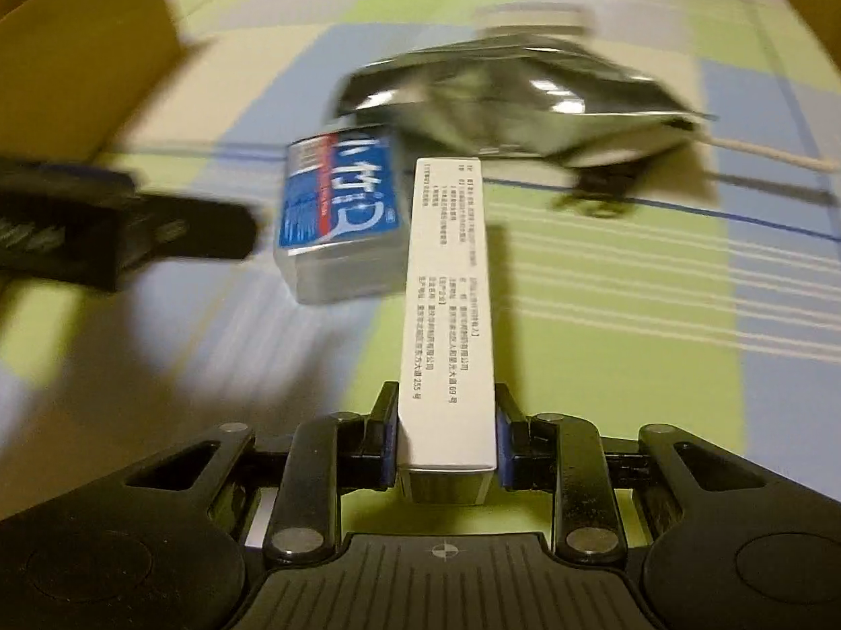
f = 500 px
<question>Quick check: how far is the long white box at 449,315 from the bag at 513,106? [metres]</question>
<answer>Close to 0.129 m.</answer>
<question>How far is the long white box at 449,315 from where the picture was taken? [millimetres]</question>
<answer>Looks like 138 mm.</answer>
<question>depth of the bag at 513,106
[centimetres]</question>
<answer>22.6 cm from the camera.</answer>
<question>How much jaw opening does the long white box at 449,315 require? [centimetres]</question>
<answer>Close to 2.4 cm.</answer>
